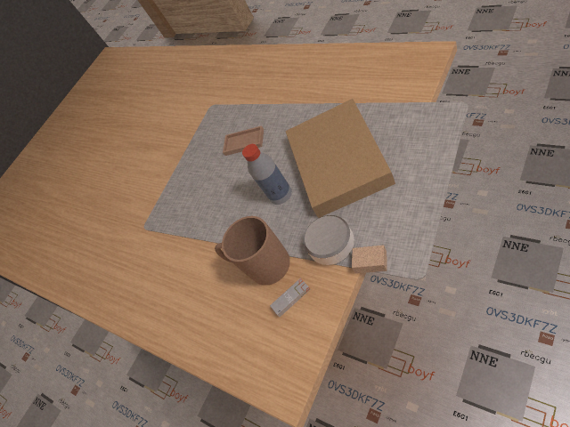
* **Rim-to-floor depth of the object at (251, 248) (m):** 0.100
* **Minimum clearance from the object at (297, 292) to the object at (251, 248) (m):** 0.031
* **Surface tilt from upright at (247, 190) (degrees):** 90
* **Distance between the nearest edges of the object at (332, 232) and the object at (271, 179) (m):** 0.105
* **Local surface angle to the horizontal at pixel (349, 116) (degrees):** 0
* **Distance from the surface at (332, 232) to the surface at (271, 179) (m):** 0.159
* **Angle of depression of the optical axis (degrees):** 50
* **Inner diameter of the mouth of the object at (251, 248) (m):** 0.080
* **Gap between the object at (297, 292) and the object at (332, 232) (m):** 0.039
